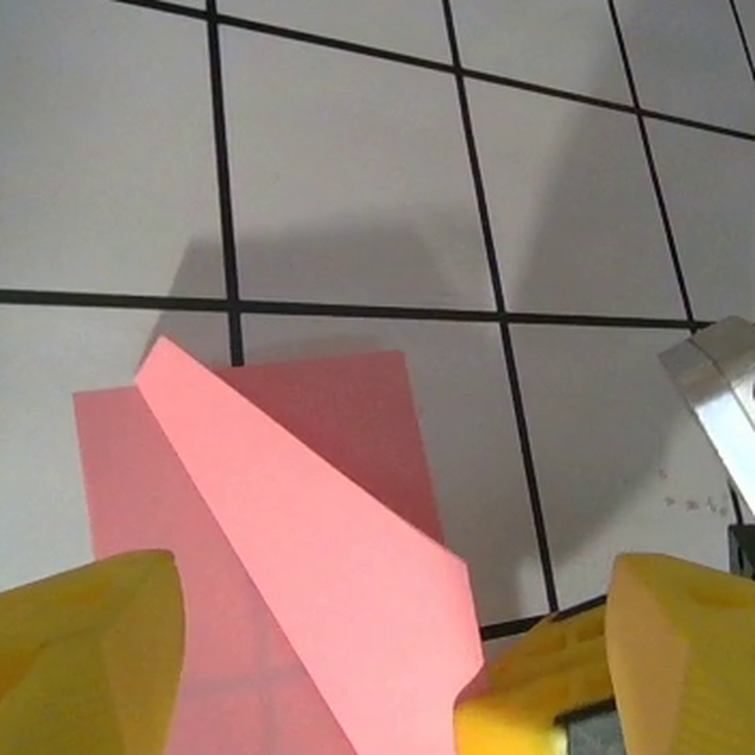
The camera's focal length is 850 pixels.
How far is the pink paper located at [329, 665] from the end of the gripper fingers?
~14 cm
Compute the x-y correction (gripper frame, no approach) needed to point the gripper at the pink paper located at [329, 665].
2 cm left, 11 cm down
